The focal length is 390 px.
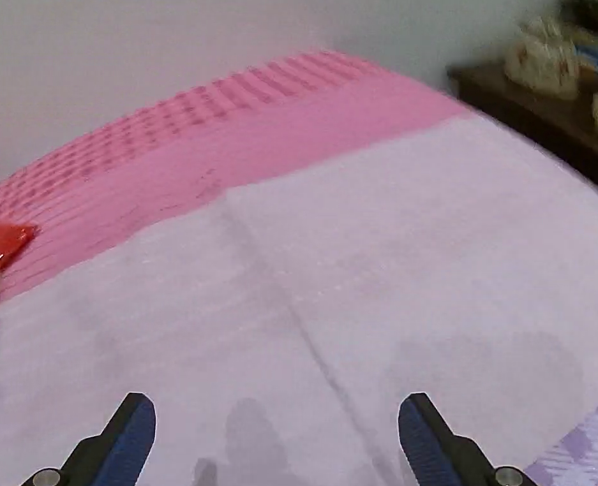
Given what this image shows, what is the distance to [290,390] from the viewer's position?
16.8cm

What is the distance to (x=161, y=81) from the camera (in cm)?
47.3

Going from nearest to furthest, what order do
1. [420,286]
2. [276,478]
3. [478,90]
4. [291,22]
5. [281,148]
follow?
[276,478] < [420,286] < [281,148] < [291,22] < [478,90]

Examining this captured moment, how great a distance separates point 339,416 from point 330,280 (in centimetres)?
7.8

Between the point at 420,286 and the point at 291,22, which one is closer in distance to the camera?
the point at 420,286

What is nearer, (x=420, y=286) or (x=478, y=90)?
(x=420, y=286)

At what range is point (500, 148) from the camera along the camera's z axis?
0.953ft

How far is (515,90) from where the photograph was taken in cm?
53.6

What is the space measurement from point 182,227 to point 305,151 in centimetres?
11.8

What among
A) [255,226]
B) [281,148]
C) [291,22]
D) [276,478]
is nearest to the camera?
[276,478]

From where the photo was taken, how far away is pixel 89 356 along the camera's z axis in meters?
0.197

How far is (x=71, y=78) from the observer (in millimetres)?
414

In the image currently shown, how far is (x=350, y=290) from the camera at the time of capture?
20.5 cm

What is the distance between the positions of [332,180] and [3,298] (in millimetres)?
276

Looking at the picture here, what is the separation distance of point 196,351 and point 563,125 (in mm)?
548

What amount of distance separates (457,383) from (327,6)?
0.532m

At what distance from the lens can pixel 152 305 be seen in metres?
0.218

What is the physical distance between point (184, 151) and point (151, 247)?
0.131 m

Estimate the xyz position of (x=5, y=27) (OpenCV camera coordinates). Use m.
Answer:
(-0.350, -0.286, 0.330)

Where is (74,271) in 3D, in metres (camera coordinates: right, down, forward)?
(-0.164, 0.017, 0.254)

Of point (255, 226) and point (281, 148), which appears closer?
point (255, 226)

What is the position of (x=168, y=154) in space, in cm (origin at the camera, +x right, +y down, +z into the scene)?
(-12.3, -8.8, 35.6)

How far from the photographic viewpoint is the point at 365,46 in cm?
55.6
